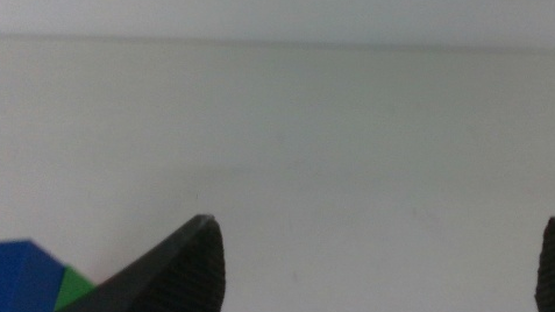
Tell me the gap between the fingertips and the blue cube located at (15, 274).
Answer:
Looks like 14.4 inches.
